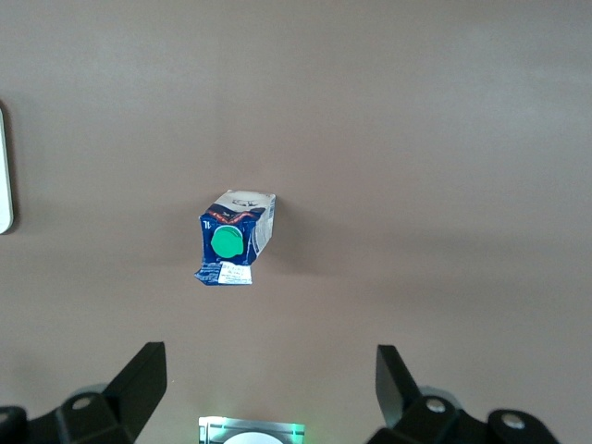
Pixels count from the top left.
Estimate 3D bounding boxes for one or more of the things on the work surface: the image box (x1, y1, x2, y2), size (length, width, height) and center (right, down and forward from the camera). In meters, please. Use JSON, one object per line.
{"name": "blue milk carton", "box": [195, 191, 276, 285], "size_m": [0.074, 0.069, 0.201], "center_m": [-0.067, 0.008, 0.470]}

